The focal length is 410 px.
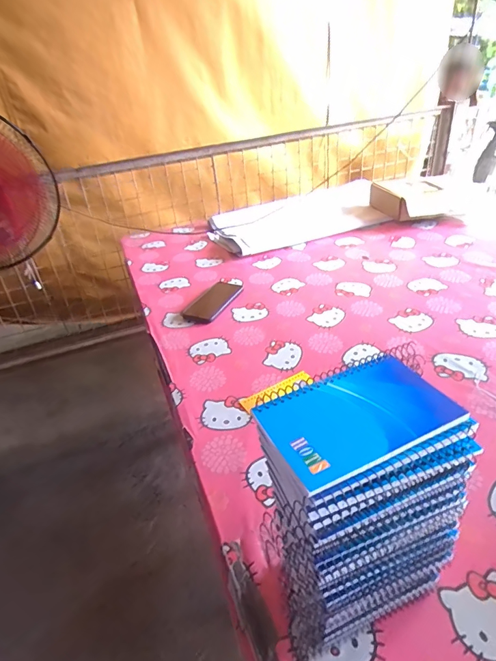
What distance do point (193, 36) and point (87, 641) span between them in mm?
1948

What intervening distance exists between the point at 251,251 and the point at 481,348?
25.23 inches

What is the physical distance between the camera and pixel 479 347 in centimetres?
73.0

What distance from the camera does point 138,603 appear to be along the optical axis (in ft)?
4.18

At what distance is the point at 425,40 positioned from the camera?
1726mm

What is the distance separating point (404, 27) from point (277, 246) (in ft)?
4.07

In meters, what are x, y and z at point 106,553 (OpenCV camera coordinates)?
(-0.490, 0.774, 1.420)

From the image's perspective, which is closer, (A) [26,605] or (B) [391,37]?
(A) [26,605]

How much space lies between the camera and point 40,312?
1.68 m

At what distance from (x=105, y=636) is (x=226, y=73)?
75.39 inches

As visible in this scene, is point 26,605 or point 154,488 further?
point 154,488

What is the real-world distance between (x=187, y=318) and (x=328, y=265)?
402 millimetres

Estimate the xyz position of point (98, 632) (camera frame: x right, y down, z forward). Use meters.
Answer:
(-0.450, 0.908, 1.228)

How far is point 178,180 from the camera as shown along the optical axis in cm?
143.1

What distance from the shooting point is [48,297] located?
1.57 meters

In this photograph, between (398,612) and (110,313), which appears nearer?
(398,612)

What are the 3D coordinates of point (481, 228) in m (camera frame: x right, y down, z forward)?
(0.672, -0.293, 1.174)

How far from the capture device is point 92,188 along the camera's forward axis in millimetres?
1336

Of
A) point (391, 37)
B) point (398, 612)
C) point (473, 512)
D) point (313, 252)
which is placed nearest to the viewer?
point (398, 612)

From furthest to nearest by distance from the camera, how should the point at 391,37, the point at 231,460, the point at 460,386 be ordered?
the point at 391,37, the point at 460,386, the point at 231,460

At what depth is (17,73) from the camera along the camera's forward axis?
1353 mm

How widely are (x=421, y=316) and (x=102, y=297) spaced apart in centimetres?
123.8

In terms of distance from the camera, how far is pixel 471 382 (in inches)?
26.01
